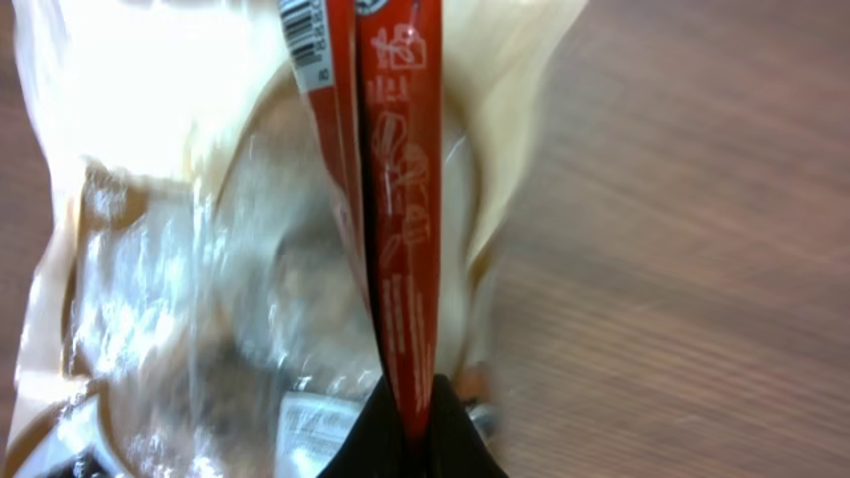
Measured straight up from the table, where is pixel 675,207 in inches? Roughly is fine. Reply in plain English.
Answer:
It's 0 inches up.
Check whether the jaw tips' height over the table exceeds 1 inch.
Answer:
Yep.
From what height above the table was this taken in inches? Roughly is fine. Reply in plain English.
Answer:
The camera is at 5 inches.
